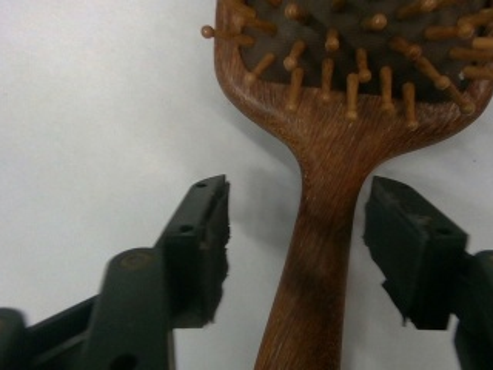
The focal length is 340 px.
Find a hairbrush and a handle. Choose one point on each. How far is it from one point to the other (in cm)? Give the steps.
Hairbrush: pixel (364, 77), depth ~ 7.0 cm
Handle: pixel (302, 338), depth ~ 8.9 cm
Difference across the image ~ 6.4 cm
Depth difference = 8.9 - 7.0 = 1.9 cm
Total distance = sqrt(difference across the image**2 + depth difference**2) = sqrt(6.4**2 + 1.9**2) = 6.7 cm
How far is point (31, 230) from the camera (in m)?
0.124
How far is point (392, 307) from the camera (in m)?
0.118
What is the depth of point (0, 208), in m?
0.124
